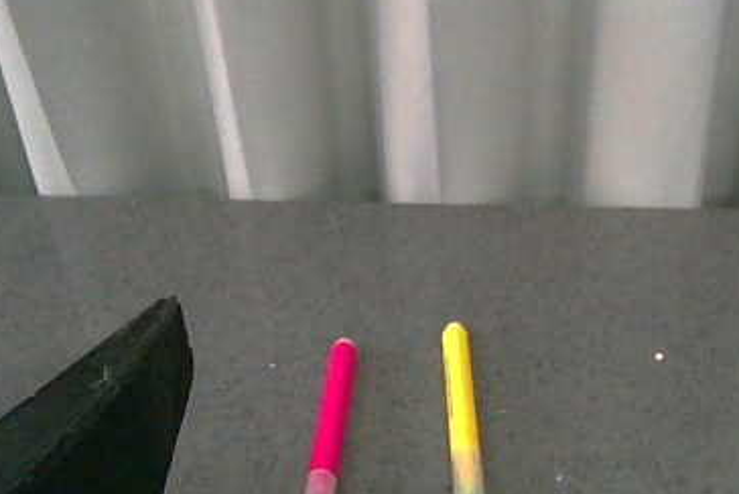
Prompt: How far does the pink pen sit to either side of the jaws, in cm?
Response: 6.8 cm left

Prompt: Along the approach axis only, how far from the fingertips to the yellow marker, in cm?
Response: 24.7 cm

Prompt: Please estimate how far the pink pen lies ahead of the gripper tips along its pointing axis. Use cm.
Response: 23.8 cm

